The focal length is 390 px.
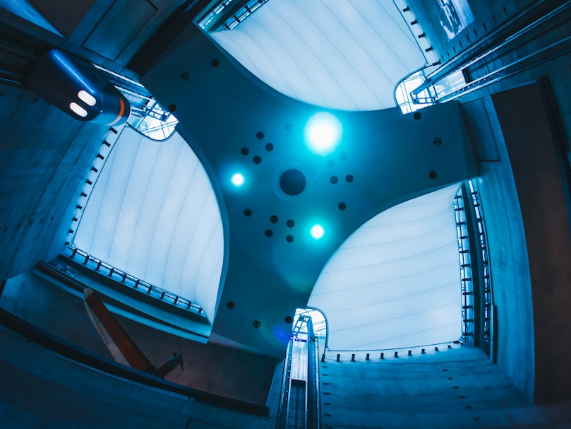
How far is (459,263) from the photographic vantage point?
937 centimetres

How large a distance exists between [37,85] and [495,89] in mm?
6611

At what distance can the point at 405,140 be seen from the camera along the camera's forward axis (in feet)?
27.7

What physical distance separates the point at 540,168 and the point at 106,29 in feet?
24.5

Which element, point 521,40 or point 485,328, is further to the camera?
point 485,328

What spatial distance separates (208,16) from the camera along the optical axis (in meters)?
7.83

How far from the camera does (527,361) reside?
6847mm

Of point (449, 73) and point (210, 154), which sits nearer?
point (449, 73)

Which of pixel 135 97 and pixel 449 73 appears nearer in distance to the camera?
pixel 449 73

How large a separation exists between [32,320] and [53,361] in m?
4.81

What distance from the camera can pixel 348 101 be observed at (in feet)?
30.1

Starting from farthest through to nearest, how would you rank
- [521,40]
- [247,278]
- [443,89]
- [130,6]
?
[247,278]
[443,89]
[130,6]
[521,40]

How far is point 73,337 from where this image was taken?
996 centimetres

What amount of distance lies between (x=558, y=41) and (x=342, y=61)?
5.95 m

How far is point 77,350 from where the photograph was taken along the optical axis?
6106mm

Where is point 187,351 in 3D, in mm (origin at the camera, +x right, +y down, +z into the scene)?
(-2438, 3430, 9861)

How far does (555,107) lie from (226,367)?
28.8ft

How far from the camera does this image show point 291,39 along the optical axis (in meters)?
9.16

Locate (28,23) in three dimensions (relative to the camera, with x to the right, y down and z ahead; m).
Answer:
(-3.20, -2.39, 5.00)

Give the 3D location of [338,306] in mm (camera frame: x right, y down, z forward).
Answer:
(1432, 2455, 10279)

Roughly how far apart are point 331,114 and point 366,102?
1.03 metres

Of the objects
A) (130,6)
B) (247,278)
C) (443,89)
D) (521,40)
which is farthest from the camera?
(247,278)

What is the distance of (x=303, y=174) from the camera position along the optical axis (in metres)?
9.11
